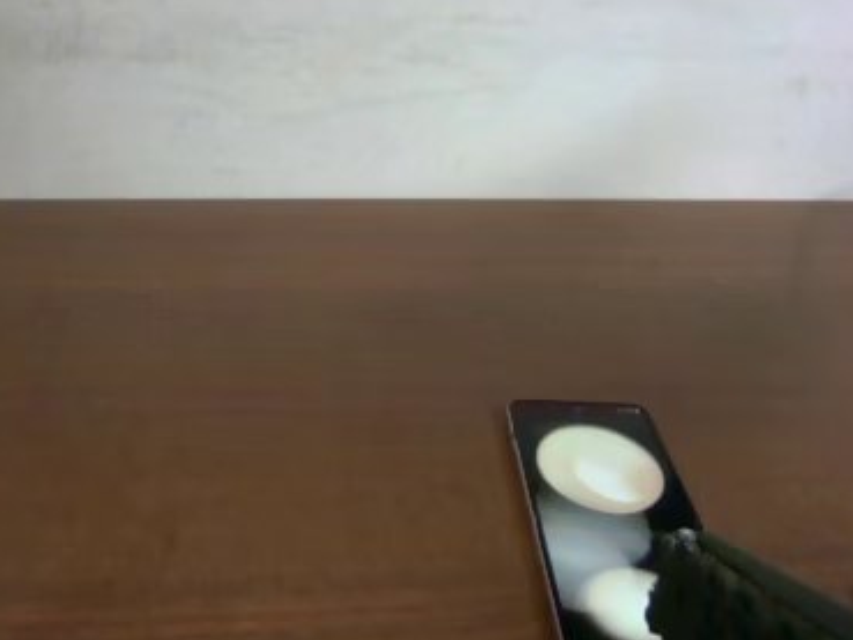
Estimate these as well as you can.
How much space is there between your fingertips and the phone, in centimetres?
27.7 cm
